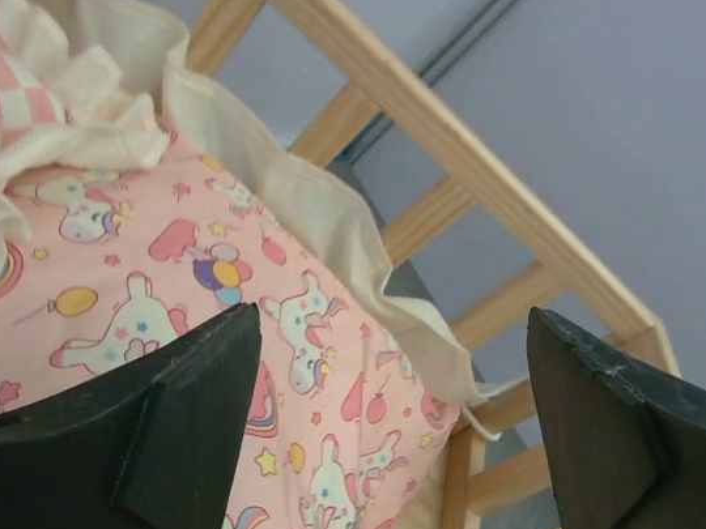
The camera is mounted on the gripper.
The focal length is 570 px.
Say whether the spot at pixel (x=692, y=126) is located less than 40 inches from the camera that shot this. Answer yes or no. Yes
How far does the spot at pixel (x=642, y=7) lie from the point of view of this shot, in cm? Roughly 62.2 centimetres.
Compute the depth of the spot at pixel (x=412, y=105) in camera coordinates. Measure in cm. The depth is 33.3 centimetres.
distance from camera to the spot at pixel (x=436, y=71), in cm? About 76.8 centimetres.
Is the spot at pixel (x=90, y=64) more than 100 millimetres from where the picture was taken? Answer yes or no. Yes
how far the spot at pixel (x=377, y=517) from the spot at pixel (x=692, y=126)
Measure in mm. Best guess: 553 millimetres.
